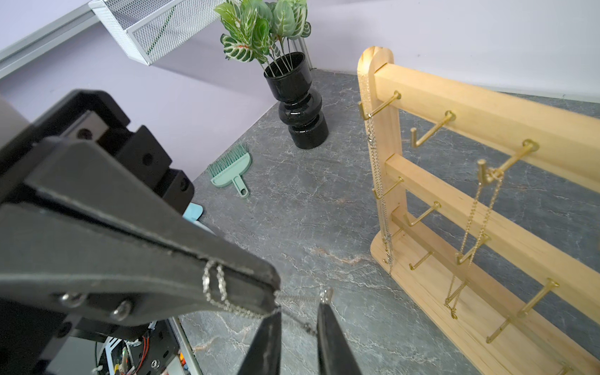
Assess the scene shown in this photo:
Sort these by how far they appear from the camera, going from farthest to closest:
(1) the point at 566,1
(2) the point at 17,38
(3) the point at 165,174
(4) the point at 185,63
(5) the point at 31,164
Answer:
(4) the point at 185,63 → (2) the point at 17,38 → (1) the point at 566,1 → (3) the point at 165,174 → (5) the point at 31,164

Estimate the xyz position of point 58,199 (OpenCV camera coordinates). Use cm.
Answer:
(-7.0, 0.3, 6.8)

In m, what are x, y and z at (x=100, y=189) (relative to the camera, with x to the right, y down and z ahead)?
(-0.062, 0.001, 0.072)

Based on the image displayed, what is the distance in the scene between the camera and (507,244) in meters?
0.166

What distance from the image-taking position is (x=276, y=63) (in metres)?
0.496

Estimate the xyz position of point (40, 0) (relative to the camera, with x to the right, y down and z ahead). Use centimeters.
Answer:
(-45.9, -30.7, 40.8)

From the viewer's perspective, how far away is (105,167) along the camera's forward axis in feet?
0.252

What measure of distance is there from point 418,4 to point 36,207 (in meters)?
0.659

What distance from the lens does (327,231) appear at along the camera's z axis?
1.404 ft

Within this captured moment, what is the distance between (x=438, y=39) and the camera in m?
0.521

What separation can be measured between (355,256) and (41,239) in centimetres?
37.1

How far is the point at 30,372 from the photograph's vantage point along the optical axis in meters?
0.087

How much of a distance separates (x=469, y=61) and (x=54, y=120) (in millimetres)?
655

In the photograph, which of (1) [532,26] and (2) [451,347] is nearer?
(2) [451,347]

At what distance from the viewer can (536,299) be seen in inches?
5.97

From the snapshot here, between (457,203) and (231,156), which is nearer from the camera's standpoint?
(457,203)

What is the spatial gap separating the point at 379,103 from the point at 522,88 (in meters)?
0.484

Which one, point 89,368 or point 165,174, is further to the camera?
point 89,368

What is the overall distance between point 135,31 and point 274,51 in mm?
246

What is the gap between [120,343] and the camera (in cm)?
41.9

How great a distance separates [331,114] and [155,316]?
0.595 meters

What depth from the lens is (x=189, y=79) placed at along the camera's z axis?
605mm

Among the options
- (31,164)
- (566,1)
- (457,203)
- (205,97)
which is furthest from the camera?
(205,97)
